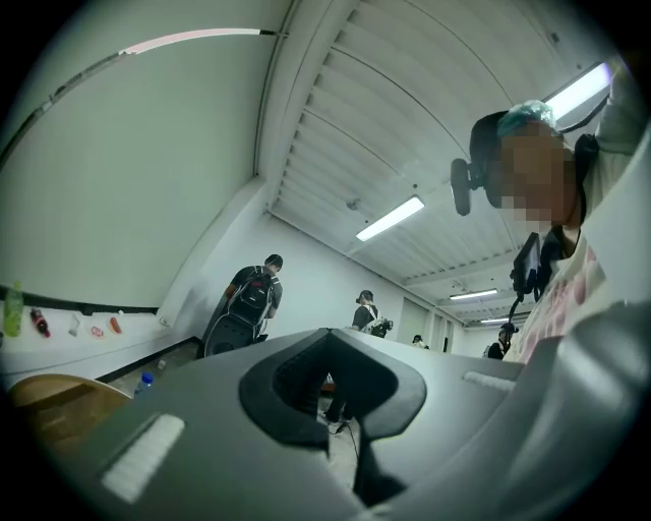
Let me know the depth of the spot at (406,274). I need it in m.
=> 3.68
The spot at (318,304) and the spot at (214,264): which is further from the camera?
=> spot at (318,304)
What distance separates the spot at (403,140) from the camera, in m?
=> 1.29
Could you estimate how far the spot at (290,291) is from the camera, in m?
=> 2.78
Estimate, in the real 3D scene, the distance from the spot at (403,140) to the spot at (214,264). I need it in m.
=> 2.67
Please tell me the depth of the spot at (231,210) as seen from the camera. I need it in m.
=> 1.72
